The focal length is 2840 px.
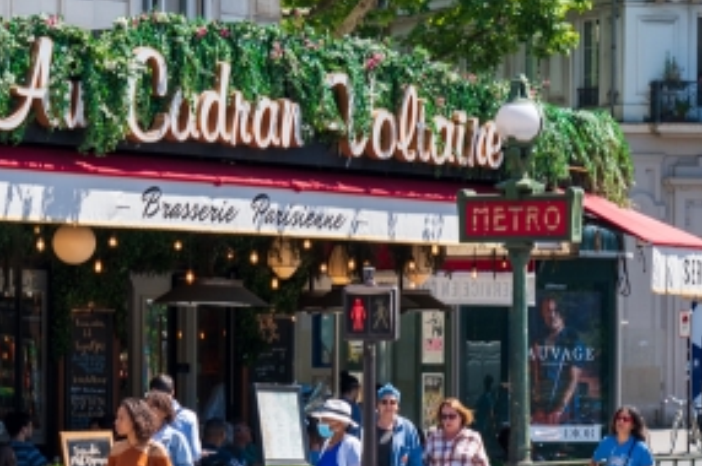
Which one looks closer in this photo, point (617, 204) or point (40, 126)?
point (40, 126)

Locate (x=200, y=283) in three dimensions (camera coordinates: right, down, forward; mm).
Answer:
(-1487, 496, 27987)

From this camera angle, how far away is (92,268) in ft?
89.7

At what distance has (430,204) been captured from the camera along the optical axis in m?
26.2

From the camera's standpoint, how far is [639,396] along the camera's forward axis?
62298mm

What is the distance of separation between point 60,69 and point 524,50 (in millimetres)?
44830

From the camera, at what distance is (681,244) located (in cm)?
2778

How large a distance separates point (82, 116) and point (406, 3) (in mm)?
18779

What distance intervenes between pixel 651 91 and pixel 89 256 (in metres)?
39.5

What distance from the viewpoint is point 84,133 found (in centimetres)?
2382

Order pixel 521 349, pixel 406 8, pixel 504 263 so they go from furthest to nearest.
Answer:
1. pixel 406 8
2. pixel 504 263
3. pixel 521 349

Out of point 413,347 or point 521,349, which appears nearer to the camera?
point 521,349

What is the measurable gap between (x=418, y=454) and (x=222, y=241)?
6245 millimetres

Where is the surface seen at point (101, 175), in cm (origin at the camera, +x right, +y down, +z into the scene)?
(-203, -47, 2314)

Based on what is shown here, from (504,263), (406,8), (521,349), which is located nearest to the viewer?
(521,349)

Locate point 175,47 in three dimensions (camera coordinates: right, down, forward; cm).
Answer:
(-151, -160, 2452)

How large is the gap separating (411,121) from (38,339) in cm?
418

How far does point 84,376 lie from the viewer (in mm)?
27857

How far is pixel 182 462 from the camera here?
20.3m

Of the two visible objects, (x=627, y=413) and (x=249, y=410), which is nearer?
(x=627, y=413)

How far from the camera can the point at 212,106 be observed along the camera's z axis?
24.8m

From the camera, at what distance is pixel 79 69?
931 inches

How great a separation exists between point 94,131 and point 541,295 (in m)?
5.50
